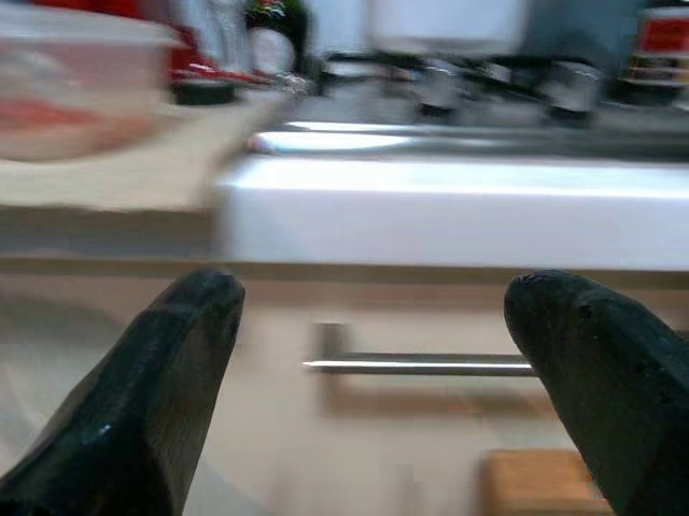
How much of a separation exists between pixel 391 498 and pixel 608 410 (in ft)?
0.746

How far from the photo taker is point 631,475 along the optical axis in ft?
0.221

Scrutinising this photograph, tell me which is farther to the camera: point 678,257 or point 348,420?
point 348,420

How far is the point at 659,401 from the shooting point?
60 millimetres

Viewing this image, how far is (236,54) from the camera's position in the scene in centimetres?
56.8

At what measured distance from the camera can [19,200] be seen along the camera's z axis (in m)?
0.157

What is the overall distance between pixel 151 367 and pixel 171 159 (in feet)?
0.489

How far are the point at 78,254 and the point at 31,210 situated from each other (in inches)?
1.03

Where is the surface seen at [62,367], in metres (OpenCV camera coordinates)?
(-0.146, 0.059, 0.227)

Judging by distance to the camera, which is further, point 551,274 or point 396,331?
point 396,331

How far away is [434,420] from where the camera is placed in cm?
22.9

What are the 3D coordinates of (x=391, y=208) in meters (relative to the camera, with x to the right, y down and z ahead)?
(0.020, -0.019, 0.173)

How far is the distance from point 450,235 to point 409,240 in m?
0.016

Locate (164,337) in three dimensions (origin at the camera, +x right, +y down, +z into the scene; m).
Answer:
(-0.027, 0.013, 0.067)

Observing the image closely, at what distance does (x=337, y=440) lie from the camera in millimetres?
243

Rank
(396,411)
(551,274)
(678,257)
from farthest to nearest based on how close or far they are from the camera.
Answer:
(396,411) → (678,257) → (551,274)

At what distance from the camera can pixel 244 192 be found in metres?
0.167

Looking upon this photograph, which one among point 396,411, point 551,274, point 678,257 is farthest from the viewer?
point 396,411

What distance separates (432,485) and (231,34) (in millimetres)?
560

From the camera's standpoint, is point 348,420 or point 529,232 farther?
point 348,420

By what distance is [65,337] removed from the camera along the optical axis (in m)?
0.217

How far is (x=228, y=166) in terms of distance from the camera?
18.0 centimetres
